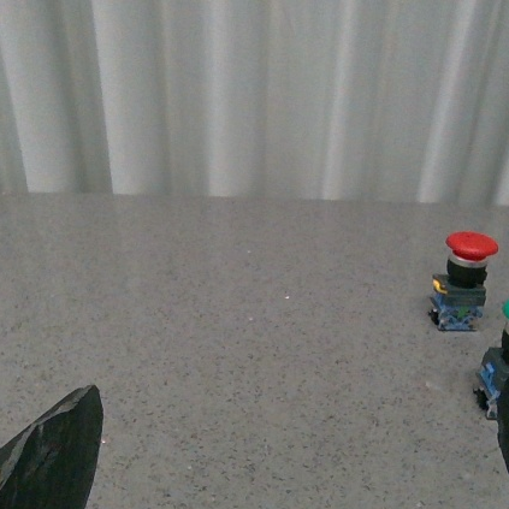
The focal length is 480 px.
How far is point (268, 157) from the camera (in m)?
0.689
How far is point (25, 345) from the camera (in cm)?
37.3
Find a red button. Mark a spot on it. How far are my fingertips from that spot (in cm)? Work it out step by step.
Where the fingertips would meet: pixel (289, 397), depth ≈ 10.2 cm
Red button: pixel (471, 246), depth ≈ 36.1 cm
Forward = object depth - fingertip depth = 36.1 - 10.2 = 25.9 cm
Right of the fingertips ≈ 16.0 cm
Down from the fingertips ≈ -5.9 cm
Distance = sqrt(forward^2 + right^2 + down^2) = sqrt(25.9^2 + 16.0^2 + (-5.9)^2) = 31.0 cm
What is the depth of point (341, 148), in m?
0.656
